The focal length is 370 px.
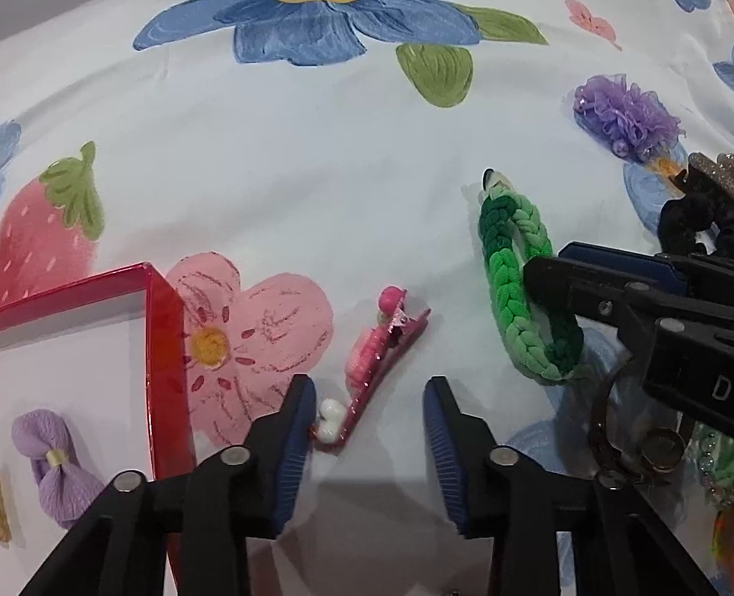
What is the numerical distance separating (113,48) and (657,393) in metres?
0.34

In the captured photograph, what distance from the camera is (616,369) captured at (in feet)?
0.42

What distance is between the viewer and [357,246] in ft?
0.47

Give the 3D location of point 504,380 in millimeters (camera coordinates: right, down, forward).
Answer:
(50, 30, 127)

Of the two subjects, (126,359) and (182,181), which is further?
(182,181)

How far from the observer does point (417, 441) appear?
118 mm

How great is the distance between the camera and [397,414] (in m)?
0.12

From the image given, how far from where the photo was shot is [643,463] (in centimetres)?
11.3

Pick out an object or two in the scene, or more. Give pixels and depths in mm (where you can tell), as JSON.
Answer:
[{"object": "lilac bow", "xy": [55, 466]}, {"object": "flowered bedsheet", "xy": [278, 167], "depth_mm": 155}]

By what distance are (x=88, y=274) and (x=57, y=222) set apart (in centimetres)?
4.5

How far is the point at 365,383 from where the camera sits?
11.8 cm

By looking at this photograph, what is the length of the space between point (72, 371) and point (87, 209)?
0.08m

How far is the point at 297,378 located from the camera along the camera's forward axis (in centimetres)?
11.6

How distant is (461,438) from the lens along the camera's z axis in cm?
8.7

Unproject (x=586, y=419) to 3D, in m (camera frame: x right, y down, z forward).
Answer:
(0.085, 0.048, 0.122)

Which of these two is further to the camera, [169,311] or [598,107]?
[598,107]

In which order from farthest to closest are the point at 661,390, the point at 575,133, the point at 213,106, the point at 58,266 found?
the point at 575,133 → the point at 213,106 → the point at 58,266 → the point at 661,390

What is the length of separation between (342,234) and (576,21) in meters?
0.38
